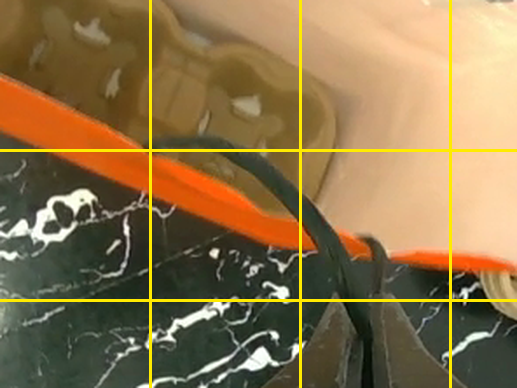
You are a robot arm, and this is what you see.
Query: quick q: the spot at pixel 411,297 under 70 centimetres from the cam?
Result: yep
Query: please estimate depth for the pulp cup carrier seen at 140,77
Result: approx. 37.5 centimetres
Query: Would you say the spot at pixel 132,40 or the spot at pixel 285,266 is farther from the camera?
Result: the spot at pixel 285,266
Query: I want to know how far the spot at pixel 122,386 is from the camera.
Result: approx. 45.1 centimetres
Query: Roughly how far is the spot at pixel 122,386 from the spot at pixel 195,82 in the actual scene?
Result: approx. 20.2 centimetres
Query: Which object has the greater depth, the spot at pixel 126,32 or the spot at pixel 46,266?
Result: the spot at pixel 46,266
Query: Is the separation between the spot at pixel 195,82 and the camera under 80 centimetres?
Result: yep
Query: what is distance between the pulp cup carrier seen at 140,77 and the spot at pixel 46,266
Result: approx. 14.1 centimetres
